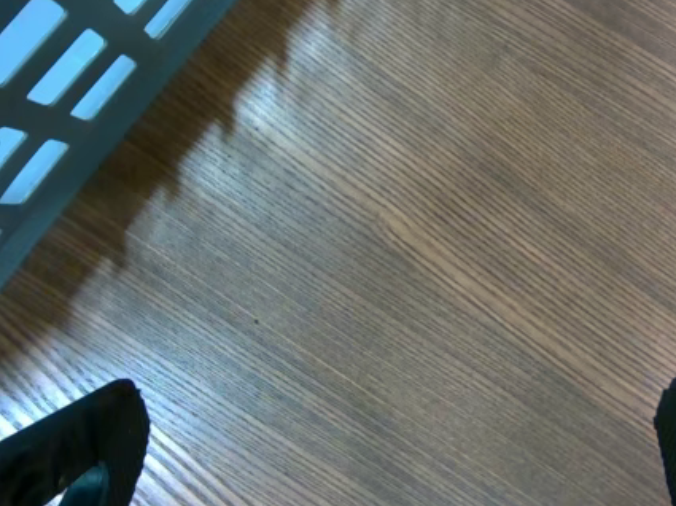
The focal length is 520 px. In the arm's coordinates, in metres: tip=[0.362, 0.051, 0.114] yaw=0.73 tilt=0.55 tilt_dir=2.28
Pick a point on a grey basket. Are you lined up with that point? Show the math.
Grey basket: at (51, 26)
Where the gripper would land: (400, 331)
Gap right in the picture ≈ -0.095 m
Gap up in the picture ≈ 0.090 m
Picture right, in the arm's axes = (cos(yaw), sin(yaw)) = (cos(0.73), sin(0.73)) = (0.745, 0.667)
Picture up, in the arm's axes = (-sin(yaw), cos(yaw)) = (-0.667, 0.745)
Move = gap right × picture right + gap up × picture up = -0.095 × (0.745, 0.667) + 0.090 × (-0.667, 0.745) = (-0.131, 0.004) m
Goal = tip + move = (0.362, 0.051) + (-0.131, 0.004) = (0.231, 0.055) m
Distance to move = √((-0.131)² + 0.004²) = 0.131 m
Lined up (within 0.02 m)? 0.131 ≥ 0.02, so no
